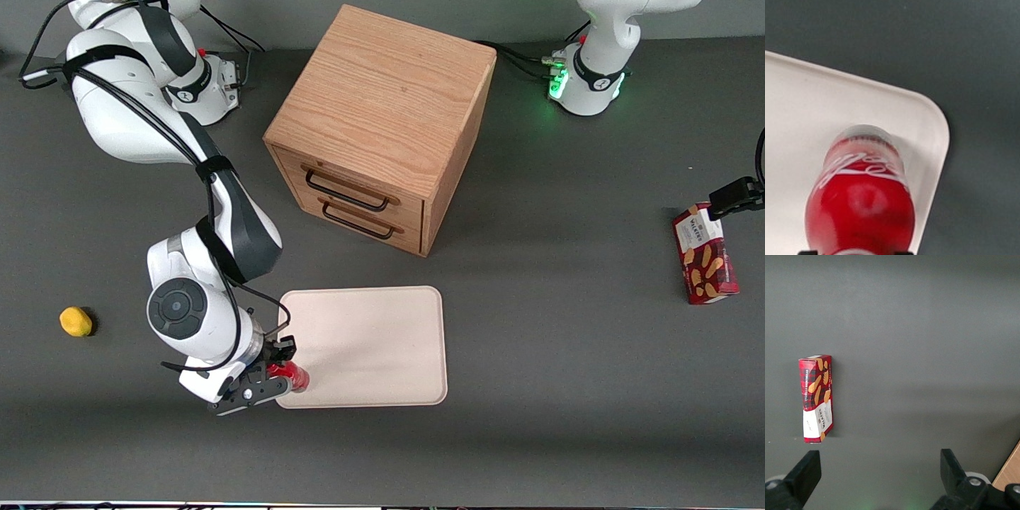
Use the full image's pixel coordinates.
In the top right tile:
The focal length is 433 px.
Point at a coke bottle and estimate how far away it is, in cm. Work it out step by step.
Location: (859, 215)
Edge pixels: (811, 249), (907, 249)
Apparent size = 907 - 811 = 96 px
Real size ~ 3.9 cm
Distance = focal length * real size / apparent size = 433 * 3.9 / 96 = 17.6 cm
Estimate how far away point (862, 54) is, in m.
0.329
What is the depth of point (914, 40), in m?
0.328
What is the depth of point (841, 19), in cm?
32.8
